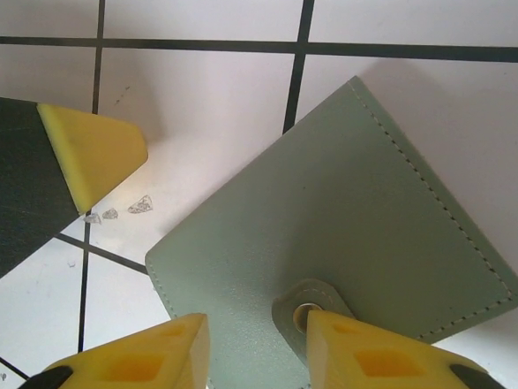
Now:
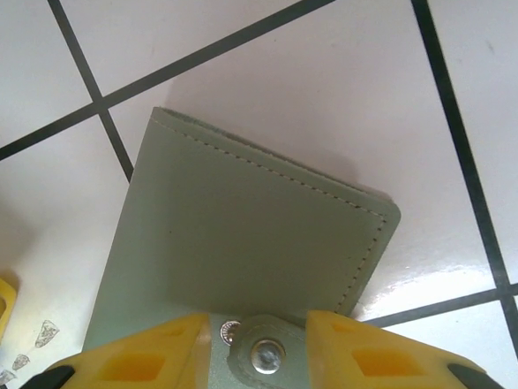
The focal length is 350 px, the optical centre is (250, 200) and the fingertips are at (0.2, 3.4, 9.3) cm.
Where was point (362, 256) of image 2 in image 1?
[463, 315]
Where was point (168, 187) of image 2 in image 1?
[322, 151]
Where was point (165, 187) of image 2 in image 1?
[319, 150]
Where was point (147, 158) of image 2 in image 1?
[322, 115]
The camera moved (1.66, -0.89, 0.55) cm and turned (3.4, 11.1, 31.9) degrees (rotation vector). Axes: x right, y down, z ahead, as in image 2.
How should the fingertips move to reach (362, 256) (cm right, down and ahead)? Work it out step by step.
In image 1: (463, 315)
Lens distortion: small
Without the rotation = (463, 315) rotated by (-3.4, -11.1, -31.9) degrees = (413, 223)
Disparity in x = 413 − 362 = 51 px
Pixels from centre = 413 − 250 = 163 px
Depth = (focal length × move right − pixels from centre × move ahead) ÷ disparity = (350 × 1.66 − 163 × 0.55) ÷ 51 = (581 − 89.65) ÷ 51 = 491.35 ÷ 51 = 9.6 cm
Right of the camera = (x − centre x) × depth ÷ focal length = (362 − 250) × 9.6 ÷ 350 = 3.1 cm
Down from the camera = (y − centre y) × depth ÷ focal length = (256 − 200) × 9.6 ÷ 350 = 1.5 cm
Offset = (right, down, depth) − fingertips = (3.1, 1.5, 9.6) − (0.2, 3.4, 9.3) = (2.9, -1.9, 0.3) cm
Between the fingers? maybe
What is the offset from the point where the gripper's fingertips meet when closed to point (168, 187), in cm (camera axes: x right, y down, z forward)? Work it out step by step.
In image 1: (322, 151)
Lens distortion: small
Without the rotation = (322, 151) rotated by (-3.4, -11.1, -31.9) degrees = (226, 160)
Disparity in x = 226 − 168 = 58 px
Pixels from centre = 226 − 250 = -24 px
Depth = (focal length × move right − pixels from centre × move ahead) ÷ disparity = (350 × 1.66 − (-24) × 0.55) ÷ 58 = (581 − (-13.2)) ÷ 58 = 594.2 ÷ 58 = 10.2 cm
Right of the camera = (x − centre x) × depth ÷ focal length = (168 − 250) × 10.2 ÷ 350 = -2.4 cm
Down from the camera = (y − centre y) × depth ÷ focal length = (187 − 200) × 10.2 ÷ 350 = -0.4 cm
Offset = (right, down, depth) − fingertips = (-2.4, -0.4, 10.2) − (0.2, 3.4, 9.3) = (-2.6, -3.8, 0.9) cm
Between the fingers? no
